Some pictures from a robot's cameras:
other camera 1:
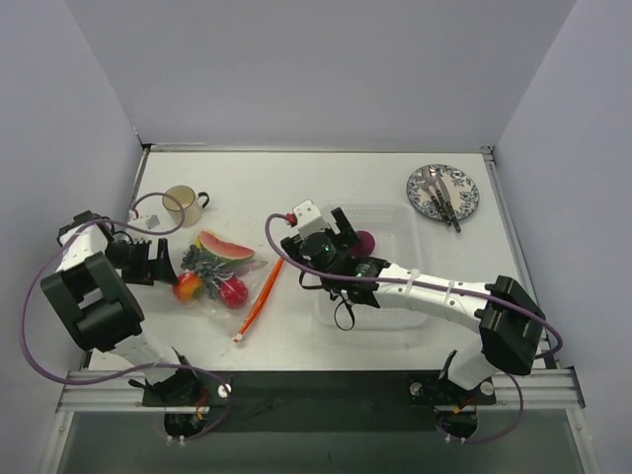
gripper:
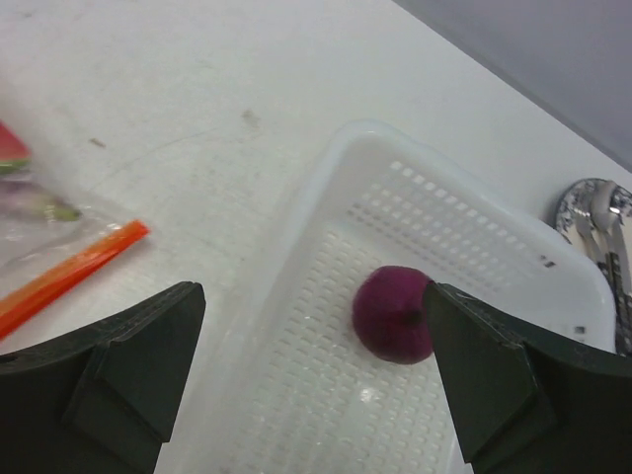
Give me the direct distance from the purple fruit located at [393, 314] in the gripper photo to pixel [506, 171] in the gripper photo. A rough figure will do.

28 cm

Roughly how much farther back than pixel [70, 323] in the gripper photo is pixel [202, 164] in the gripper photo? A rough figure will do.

7 cm

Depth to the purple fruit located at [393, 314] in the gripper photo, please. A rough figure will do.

28 cm

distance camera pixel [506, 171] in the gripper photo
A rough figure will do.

46 cm

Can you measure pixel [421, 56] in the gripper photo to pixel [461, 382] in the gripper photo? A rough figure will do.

44 cm

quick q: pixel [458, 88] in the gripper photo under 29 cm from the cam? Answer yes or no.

no

